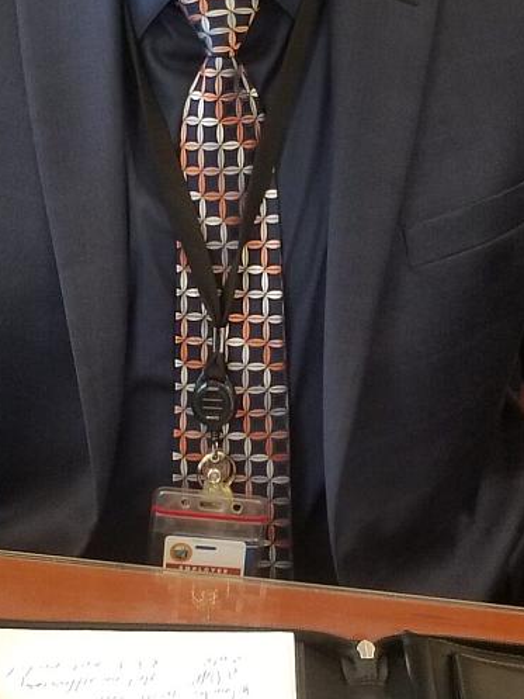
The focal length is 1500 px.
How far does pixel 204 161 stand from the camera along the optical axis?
134 centimetres

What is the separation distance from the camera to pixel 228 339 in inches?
52.4

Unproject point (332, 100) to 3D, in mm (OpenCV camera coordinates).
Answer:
(62, -222, 1337)

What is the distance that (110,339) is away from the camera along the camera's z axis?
1300 mm

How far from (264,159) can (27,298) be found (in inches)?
9.7

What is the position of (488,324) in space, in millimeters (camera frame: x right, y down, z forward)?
(202, -23, 1372)

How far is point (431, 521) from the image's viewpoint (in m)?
1.41

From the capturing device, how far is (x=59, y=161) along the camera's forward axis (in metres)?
1.32

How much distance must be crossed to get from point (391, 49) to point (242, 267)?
235 millimetres

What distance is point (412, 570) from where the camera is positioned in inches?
54.9

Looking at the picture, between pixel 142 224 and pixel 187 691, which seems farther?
pixel 142 224

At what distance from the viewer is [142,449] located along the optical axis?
1.37 meters

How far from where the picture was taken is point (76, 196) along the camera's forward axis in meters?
1.31

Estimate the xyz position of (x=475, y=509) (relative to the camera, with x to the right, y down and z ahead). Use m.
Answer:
(0.20, 0.15, 1.44)

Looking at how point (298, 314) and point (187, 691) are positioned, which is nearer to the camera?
point (187, 691)

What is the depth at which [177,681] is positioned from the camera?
3.22 ft

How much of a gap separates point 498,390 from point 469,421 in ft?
0.14

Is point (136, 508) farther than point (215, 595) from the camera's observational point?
Yes

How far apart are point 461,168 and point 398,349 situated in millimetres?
169

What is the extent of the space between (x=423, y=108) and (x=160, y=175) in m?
0.24

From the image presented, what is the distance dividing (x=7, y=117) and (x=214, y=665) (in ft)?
1.90
